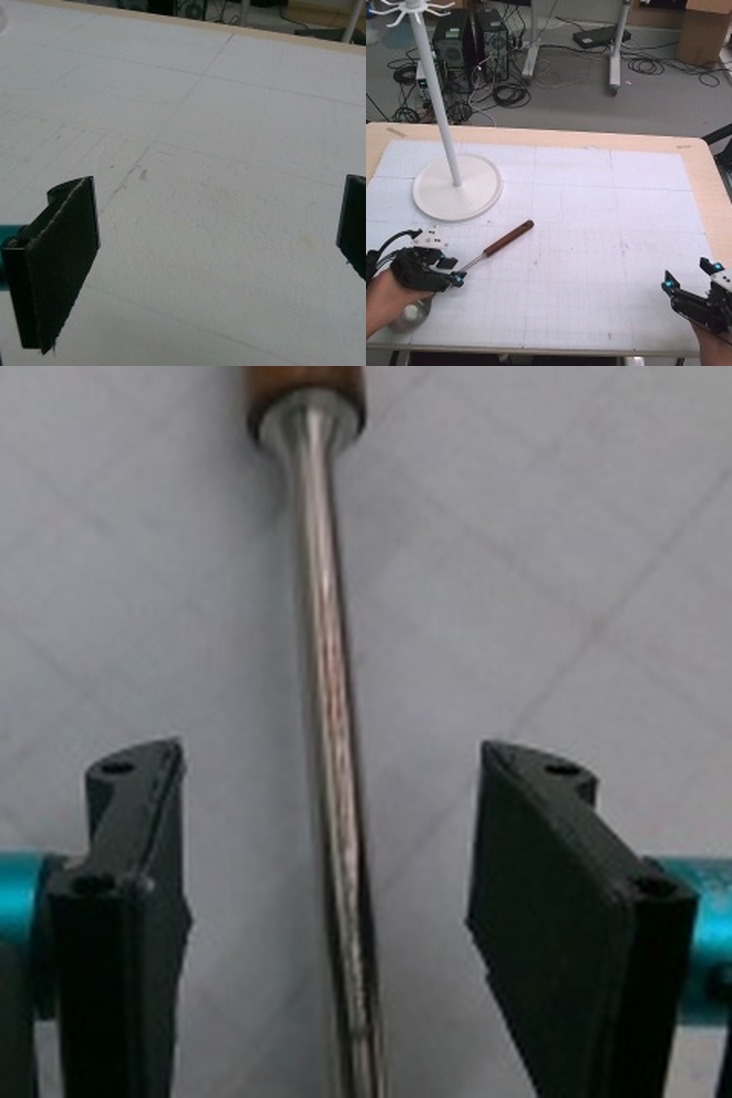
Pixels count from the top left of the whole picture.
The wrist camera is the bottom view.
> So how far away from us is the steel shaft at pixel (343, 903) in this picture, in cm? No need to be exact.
11 cm.
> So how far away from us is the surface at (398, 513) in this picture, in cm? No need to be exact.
15 cm.
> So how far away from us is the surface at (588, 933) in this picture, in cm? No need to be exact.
8 cm.
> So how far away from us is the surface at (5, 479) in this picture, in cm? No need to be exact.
13 cm.
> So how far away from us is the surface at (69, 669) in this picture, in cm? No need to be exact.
13 cm.
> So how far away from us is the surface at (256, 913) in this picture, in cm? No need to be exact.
12 cm.
